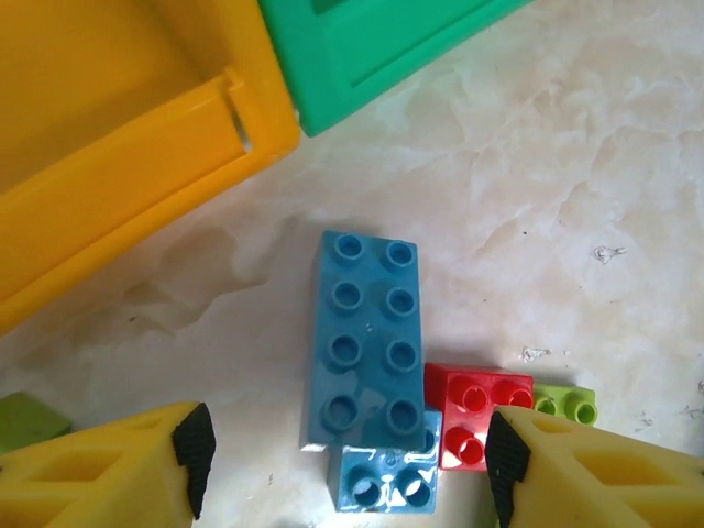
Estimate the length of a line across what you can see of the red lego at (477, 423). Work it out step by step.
True size ≈ 3.2 cm
Endpoints: (476, 471), (480, 369)
Size in the image = sqrt((480 - 476)^2 + (471 - 369)^2) = 102 px
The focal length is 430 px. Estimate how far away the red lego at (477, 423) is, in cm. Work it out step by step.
Distance from the camera = focal length * true size / size in the image = 430 * 3.2 / 102 = 13.5 cm
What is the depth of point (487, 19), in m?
0.13
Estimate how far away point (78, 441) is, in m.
0.07
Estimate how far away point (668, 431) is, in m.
0.17
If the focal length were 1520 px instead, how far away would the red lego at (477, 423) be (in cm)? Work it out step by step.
Distance from the camera = focal length * true size / size in the image = 1520 * 3.2 / 102 = 47.7 cm
